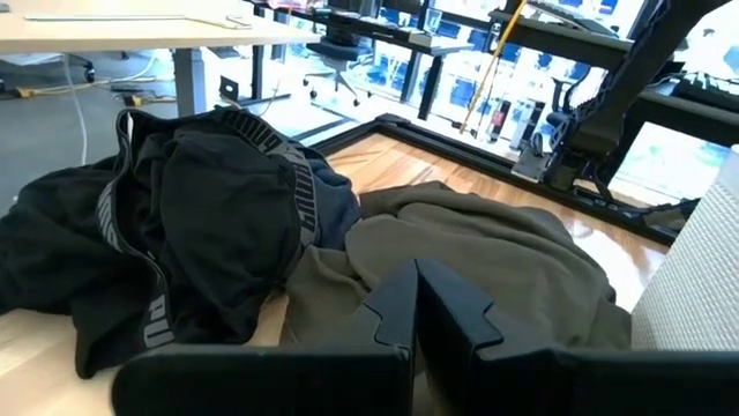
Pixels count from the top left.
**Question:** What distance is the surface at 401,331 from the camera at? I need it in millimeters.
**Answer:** The surface at 401,331 sits 63 mm from the camera.

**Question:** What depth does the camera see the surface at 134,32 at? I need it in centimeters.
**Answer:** Relative to the camera, the surface at 134,32 sits at a depth of 91.2 cm.

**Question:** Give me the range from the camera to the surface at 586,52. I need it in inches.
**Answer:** The surface at 586,52 has a depth from the camera of 36.1 in.

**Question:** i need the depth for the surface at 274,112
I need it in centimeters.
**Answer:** Along the camera's viewing axis, the surface at 274,112 is 297.4 cm out.

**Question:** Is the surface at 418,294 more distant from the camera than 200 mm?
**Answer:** No

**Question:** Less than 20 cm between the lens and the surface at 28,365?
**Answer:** No

